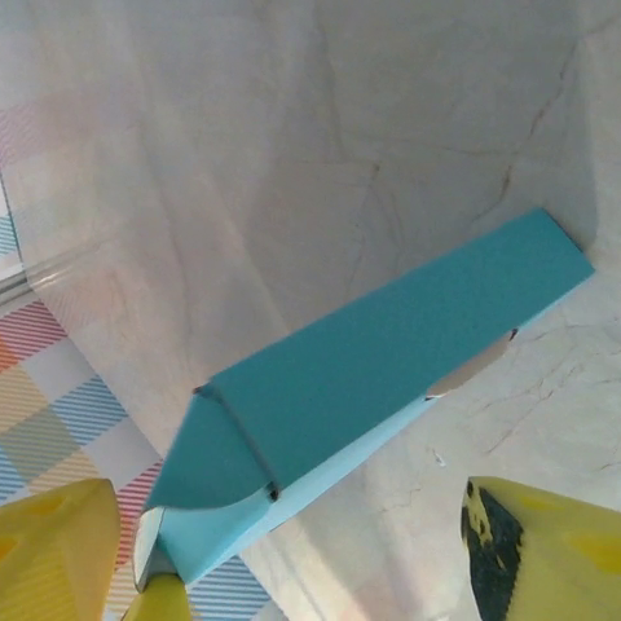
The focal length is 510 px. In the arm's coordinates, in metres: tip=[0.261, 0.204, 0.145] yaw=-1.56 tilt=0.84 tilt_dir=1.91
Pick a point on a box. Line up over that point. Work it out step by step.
Box: at (390, 343)
Where the gripper would land: (541, 275)
Error right in the picture ≈ -0.013 m
Error up in the picture ≈ -0.001 m
Picture right, in the arm's axes = (cos(yaw), sin(yaw)) = (cos(-1.56), sin(-1.56)) = (0.011, -1.000)
Picture up, in the arm's axes = (-sin(yaw), cos(yaw)) = (1.000, 0.011)
Move = error right × picture right + error up × picture up = -0.013 × (0.011, -1.000) + (-0.001) × (1.000, 0.011) = (-0.001, 0.013) m
Target = tip + move = (0.261, 0.204) + (-0.001, 0.013) = (0.260, 0.217) m
Length of the move = √((-0.001)² + 0.013²) = 0.013 m
Lined up to begin with (within 0.02 m)? 0.013 < 0.02, so yes
